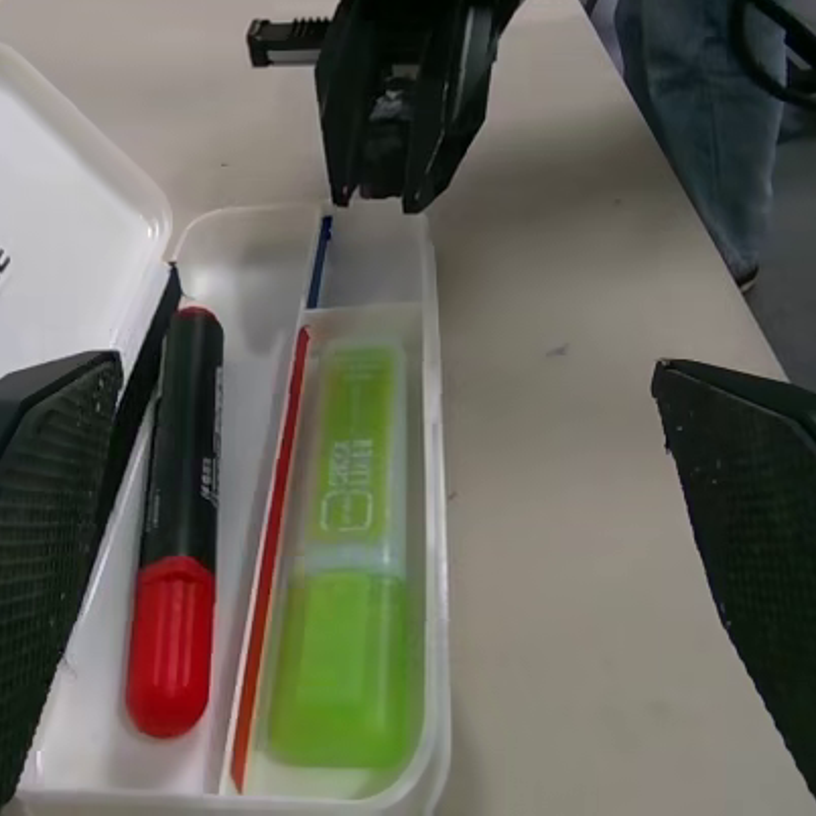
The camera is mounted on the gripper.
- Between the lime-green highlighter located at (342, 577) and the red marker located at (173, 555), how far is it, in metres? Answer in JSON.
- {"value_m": 0.040}
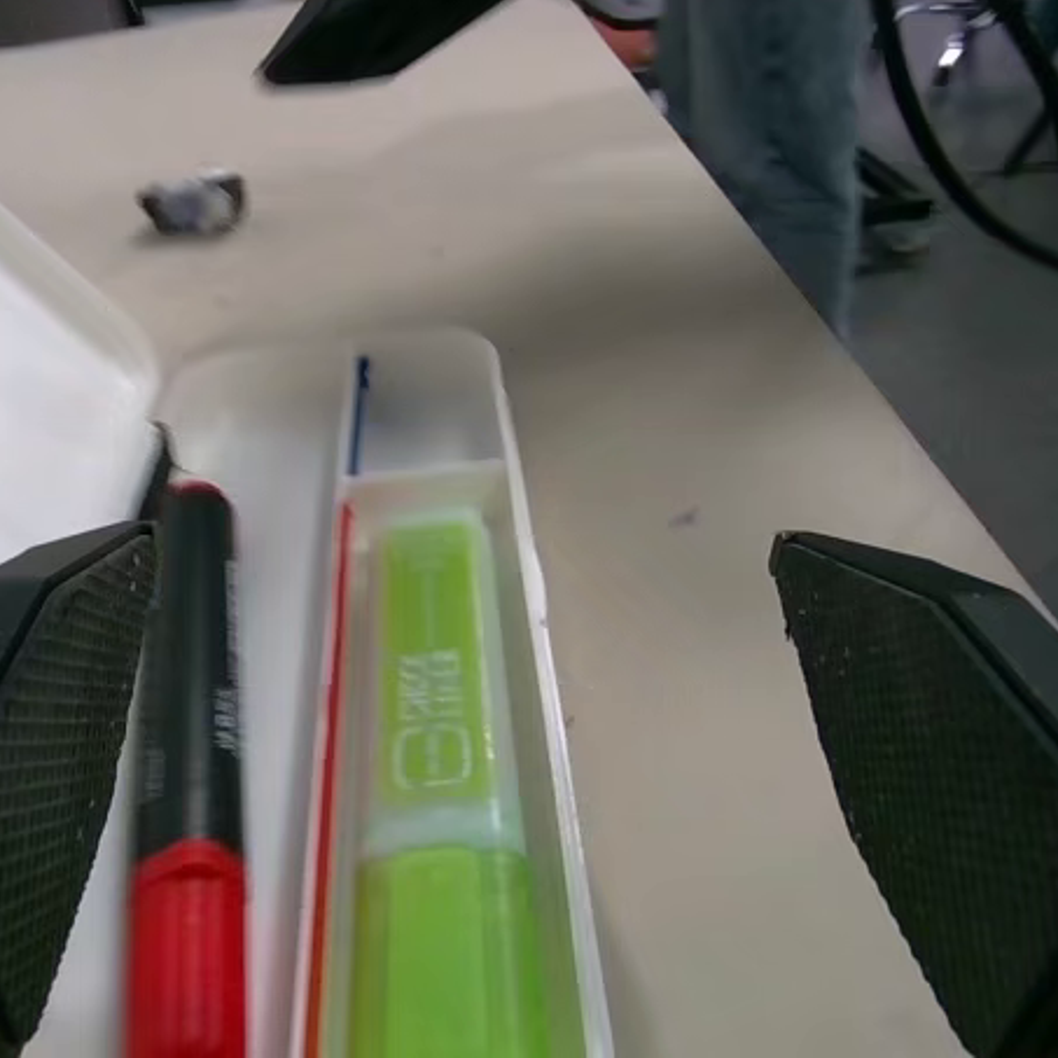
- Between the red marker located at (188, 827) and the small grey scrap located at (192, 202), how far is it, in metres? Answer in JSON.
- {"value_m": 0.257}
